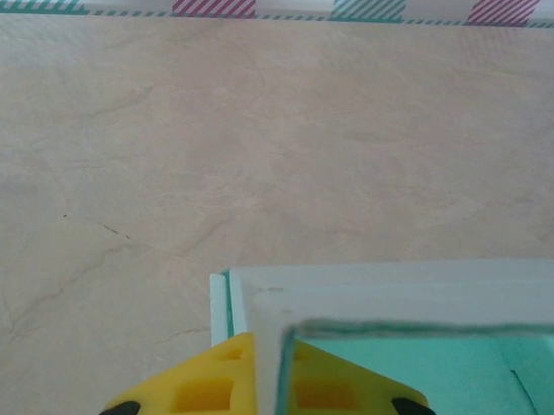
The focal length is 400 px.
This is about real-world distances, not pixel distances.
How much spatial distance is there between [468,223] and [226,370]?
235mm

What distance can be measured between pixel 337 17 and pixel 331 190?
0.279 meters

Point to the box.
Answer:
(449,390)

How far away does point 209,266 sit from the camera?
216 mm

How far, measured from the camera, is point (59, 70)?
30.8 centimetres

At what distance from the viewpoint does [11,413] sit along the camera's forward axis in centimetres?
15.9

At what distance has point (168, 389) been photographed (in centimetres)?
6.6

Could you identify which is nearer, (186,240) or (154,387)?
(154,387)

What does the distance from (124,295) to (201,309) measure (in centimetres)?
4.0

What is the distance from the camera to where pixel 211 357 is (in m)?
0.078

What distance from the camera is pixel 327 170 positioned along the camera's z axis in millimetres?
278

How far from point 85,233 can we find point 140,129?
0.092 meters

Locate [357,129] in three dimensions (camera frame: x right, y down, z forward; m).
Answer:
(0.062, -0.060, 0.311)

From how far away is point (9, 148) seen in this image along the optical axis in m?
0.249

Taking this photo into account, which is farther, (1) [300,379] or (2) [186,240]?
(2) [186,240]

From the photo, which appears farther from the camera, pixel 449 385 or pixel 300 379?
pixel 449 385

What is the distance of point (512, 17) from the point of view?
500mm

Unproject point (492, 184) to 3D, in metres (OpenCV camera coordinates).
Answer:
(0.156, -0.017, 0.292)
